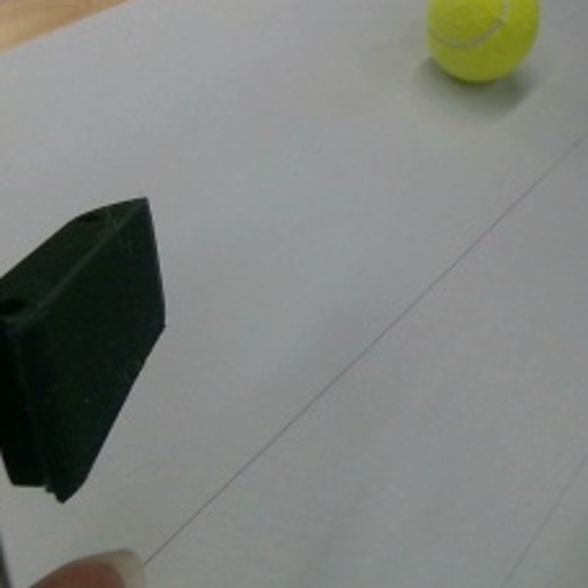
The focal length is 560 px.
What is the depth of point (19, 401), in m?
0.07
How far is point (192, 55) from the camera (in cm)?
35.1
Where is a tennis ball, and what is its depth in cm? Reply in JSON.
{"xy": [483, 3], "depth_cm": 30.3}
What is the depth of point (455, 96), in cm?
34.4
